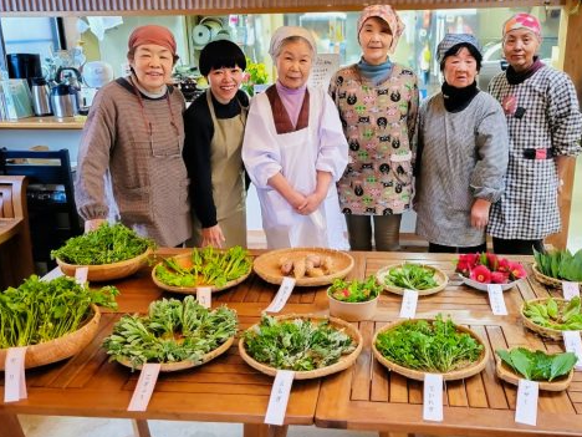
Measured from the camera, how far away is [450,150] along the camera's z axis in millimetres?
2343

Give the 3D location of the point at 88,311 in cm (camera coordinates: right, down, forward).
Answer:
(-54, 25, 161)

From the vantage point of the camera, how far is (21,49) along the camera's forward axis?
169 inches

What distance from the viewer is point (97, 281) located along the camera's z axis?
6.33 ft

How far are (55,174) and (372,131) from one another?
6.51ft

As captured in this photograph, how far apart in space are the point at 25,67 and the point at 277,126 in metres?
2.18

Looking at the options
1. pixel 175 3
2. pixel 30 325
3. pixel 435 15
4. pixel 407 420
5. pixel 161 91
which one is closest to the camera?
pixel 407 420

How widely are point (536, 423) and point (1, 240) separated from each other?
2.81m

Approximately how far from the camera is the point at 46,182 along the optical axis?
347 cm

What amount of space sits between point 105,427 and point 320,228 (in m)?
1.20

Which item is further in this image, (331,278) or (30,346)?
(331,278)

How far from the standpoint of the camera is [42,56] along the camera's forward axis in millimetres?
4278

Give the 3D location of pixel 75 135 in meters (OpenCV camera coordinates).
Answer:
(-1.35, -0.52, 3.74)

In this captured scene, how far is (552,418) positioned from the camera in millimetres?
1181

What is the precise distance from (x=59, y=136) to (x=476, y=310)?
299cm

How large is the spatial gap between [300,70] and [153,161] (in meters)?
0.68

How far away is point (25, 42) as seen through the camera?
14.3 ft

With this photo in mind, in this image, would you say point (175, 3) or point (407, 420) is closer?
point (407, 420)

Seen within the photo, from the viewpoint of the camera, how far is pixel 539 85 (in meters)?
2.31

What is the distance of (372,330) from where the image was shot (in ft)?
5.14

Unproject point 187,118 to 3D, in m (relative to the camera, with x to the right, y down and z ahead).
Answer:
(-0.42, -0.40, 2.38)

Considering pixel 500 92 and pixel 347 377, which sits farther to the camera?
pixel 500 92

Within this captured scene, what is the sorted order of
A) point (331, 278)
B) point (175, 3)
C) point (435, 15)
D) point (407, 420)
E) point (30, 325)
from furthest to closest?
point (435, 15) > point (175, 3) > point (331, 278) > point (30, 325) > point (407, 420)
